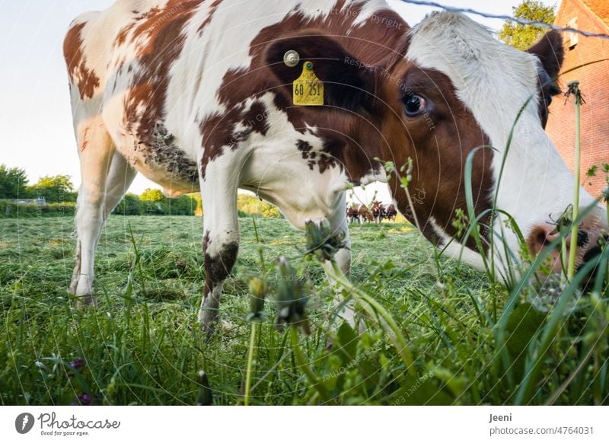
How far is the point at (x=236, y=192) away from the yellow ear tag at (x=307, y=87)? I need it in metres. 0.25 m
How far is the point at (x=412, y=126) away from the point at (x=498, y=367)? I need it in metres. 0.50 m
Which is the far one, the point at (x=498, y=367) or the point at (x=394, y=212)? the point at (x=394, y=212)
